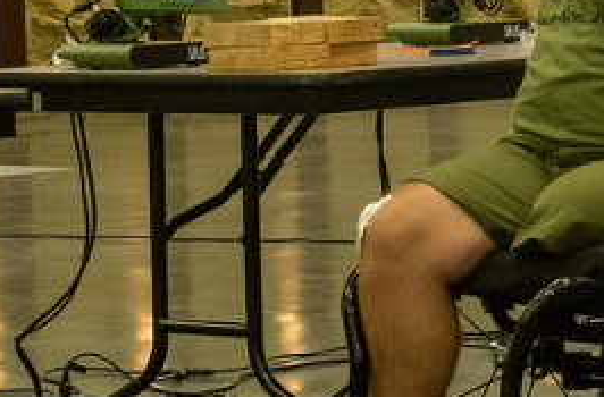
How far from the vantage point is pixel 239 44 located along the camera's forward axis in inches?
297

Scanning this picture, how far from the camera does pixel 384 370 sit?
20.9ft

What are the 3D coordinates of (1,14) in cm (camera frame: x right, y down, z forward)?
(-153, -93, 2143)

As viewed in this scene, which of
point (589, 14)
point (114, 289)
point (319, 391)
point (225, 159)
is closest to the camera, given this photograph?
point (589, 14)

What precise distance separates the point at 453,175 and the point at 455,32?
3.32 meters

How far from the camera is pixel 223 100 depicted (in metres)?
7.39

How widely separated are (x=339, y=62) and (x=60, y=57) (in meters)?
0.88

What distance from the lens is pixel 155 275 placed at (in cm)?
798

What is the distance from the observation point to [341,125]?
73.1 ft

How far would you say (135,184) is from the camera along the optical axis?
58.1ft

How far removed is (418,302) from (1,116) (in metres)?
0.88

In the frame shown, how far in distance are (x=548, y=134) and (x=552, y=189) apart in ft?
0.98

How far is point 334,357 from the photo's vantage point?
10242 mm

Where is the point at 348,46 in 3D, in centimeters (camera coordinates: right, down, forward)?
(9, -28, 773)

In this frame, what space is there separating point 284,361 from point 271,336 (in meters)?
0.71

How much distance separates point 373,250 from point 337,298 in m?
5.60

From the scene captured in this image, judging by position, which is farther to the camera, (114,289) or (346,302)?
(114,289)

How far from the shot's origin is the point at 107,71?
25.8 feet

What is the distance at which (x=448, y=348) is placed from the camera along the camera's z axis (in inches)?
250

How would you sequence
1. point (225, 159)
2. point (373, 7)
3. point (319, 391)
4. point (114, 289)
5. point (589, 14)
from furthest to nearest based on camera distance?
point (373, 7) > point (225, 159) > point (114, 289) > point (319, 391) > point (589, 14)

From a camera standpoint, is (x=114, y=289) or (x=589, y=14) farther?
(x=114, y=289)

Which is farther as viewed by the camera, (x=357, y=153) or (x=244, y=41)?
(x=357, y=153)

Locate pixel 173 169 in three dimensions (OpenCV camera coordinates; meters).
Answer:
(-0.56, -0.13, 18.48)
